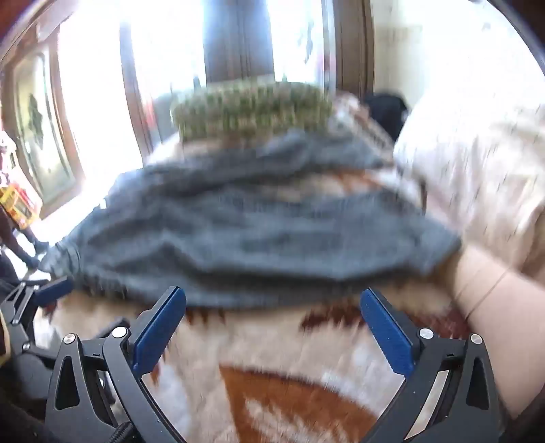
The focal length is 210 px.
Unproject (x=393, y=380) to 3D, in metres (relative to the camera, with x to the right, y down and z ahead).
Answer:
(0.105, 0.131, 0.119)

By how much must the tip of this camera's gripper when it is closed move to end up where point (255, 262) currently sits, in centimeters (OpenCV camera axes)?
(-1.7, -0.1, 8.4)

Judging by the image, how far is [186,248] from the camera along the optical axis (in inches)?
8.93

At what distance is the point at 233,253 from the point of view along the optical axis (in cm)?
22.3

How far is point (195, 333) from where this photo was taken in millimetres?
168

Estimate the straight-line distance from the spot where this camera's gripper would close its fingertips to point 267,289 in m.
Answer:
0.074

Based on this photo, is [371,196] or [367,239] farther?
[371,196]

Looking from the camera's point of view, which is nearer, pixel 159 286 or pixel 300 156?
pixel 159 286

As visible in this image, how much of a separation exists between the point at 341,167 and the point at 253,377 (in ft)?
1.288

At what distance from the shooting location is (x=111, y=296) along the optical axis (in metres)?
0.185

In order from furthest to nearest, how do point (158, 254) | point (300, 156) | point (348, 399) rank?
point (300, 156), point (158, 254), point (348, 399)

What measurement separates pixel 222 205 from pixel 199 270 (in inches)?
4.52

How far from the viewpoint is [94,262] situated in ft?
0.649

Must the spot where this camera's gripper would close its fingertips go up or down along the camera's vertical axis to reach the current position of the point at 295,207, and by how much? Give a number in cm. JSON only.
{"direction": "up", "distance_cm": 6.5}

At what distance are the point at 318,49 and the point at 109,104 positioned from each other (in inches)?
64.98

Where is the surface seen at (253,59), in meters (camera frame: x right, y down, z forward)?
(-0.099, -0.963, 0.914)

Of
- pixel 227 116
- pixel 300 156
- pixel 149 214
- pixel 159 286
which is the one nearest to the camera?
pixel 159 286

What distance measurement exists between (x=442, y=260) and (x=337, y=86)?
1204mm

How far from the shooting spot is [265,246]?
23.3 centimetres

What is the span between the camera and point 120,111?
1193mm

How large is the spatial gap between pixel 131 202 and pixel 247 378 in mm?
305

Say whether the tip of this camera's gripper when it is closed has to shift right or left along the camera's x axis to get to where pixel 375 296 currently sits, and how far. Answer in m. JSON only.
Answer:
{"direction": "right", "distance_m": 0.051}

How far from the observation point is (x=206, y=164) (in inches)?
13.76

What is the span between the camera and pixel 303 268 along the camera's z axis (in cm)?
20.6

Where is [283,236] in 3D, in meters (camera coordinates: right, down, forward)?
(0.016, 0.011, 0.246)

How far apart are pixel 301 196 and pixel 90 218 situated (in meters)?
0.363

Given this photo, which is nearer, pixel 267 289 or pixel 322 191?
pixel 267 289
